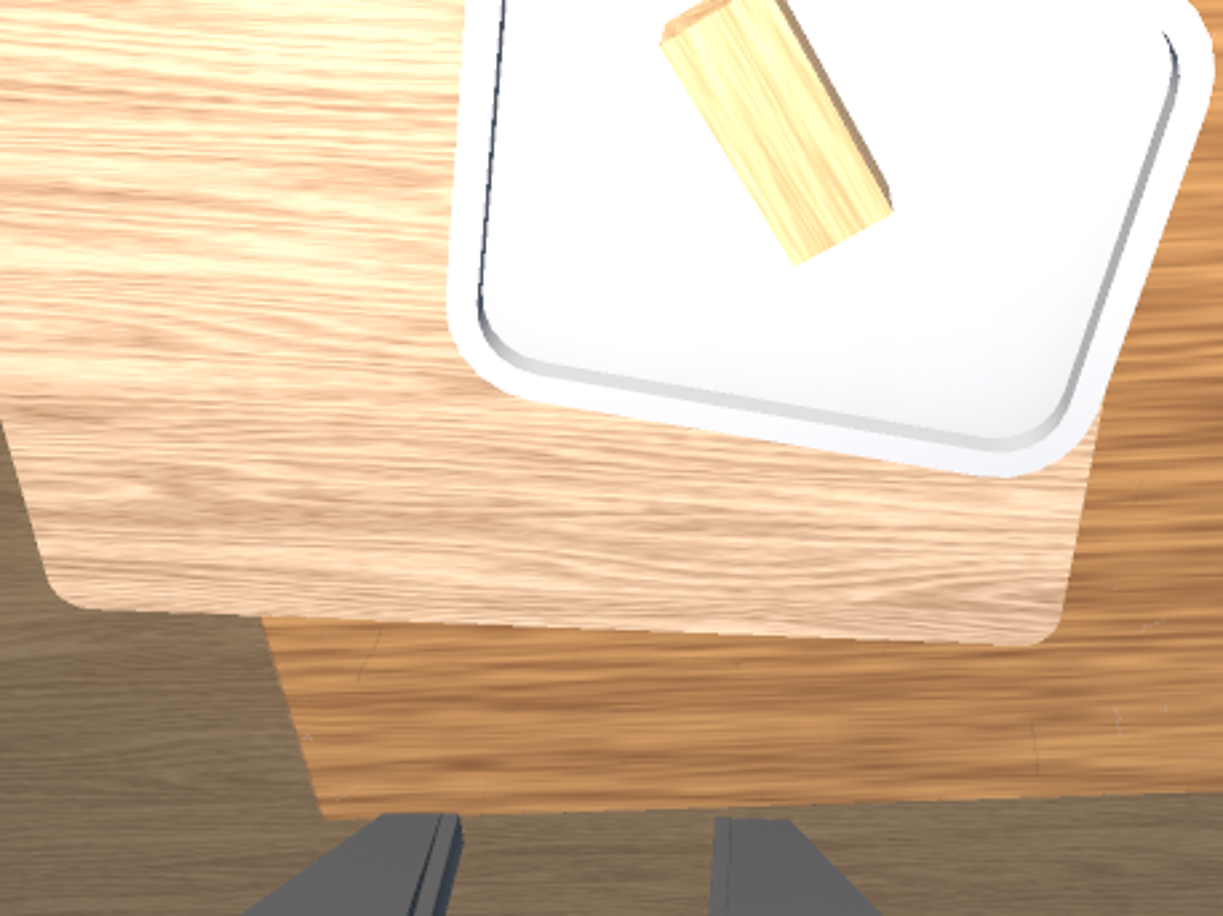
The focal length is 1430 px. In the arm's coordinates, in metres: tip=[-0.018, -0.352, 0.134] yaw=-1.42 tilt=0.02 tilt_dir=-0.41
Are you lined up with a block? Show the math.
Block: pixel (778, 116)
Spot straight below the gripper: (699, 102)
Gap right in the image ~ 0.018 m
Gap up in the image ~ 0.003 m
Image right, in the arm's axes = (cos(yaw), sin(yaw)) = (cos(-1.42), sin(-1.42)) = (0.150, -0.989)
Image up, in the arm's axes = (-sin(yaw), cos(yaw)) = (0.989, 0.150)
Move = gap right * image right + gap up * image up = 0.018 * (0.150, -0.989) + 0.003 * (0.989, 0.150) = (0.006, -0.017) m
New position = tip + move = (-0.018, -0.352) + (0.006, -0.017) = (-0.012, -0.369) m
Length of the move = sqrt(0.006**2 + (-0.017)**2) = 0.018 m
Lined up (within 0.02 m)? 0.018 < 0.02, so yes
